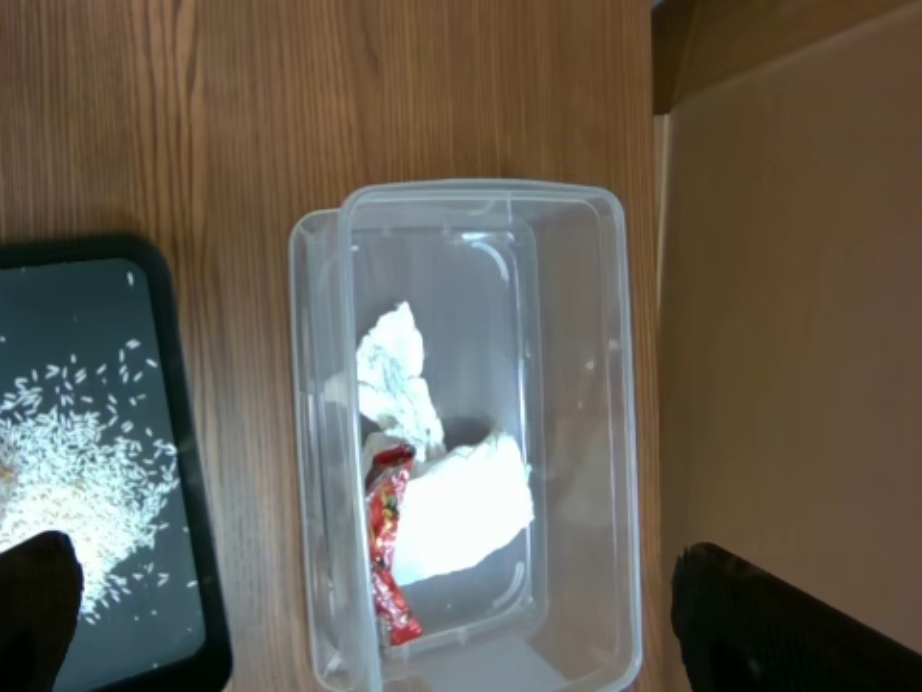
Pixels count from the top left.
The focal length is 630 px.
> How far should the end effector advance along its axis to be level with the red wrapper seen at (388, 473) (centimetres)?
23.2 centimetres
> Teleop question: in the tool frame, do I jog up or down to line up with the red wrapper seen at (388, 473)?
down
